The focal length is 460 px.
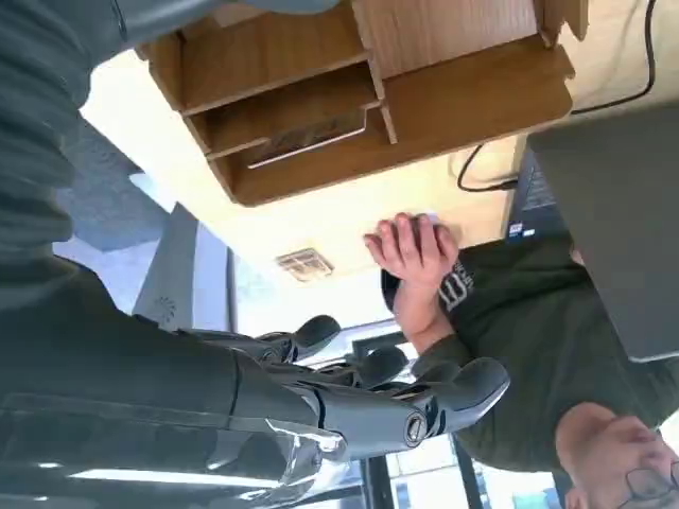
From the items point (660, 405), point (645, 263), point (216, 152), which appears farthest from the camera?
point (660, 405)

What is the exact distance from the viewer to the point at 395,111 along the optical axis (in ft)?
0.861

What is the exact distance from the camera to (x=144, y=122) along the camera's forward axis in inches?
15.26

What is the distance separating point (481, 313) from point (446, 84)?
647 millimetres

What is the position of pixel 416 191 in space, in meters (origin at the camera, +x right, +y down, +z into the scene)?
(0.091, -0.074, 0.536)

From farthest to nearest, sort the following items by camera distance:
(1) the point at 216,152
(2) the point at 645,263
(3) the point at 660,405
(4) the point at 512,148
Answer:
(3) the point at 660,405, (4) the point at 512,148, (2) the point at 645,263, (1) the point at 216,152

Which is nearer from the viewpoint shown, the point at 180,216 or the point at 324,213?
the point at 324,213

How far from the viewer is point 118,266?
216.1 cm

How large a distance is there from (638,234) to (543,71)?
0.678 feet

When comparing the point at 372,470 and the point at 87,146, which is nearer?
the point at 87,146

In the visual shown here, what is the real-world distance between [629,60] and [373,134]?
0.294m

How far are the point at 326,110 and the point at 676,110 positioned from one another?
0.404 metres

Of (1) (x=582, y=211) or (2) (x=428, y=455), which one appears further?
(2) (x=428, y=455)

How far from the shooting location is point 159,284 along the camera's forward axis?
141.1 centimetres

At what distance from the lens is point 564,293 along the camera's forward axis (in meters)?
0.794

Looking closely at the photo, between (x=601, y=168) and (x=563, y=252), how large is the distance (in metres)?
0.419

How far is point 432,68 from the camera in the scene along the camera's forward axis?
0.267 metres

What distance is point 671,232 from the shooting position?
14.15 inches

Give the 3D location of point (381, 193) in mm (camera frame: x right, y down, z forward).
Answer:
(50, -71, 533)

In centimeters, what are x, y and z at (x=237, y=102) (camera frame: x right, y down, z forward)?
(-5.7, -8.6, 26.5)

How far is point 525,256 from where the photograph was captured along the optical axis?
0.813 m

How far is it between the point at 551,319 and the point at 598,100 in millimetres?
454

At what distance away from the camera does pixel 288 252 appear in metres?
0.634
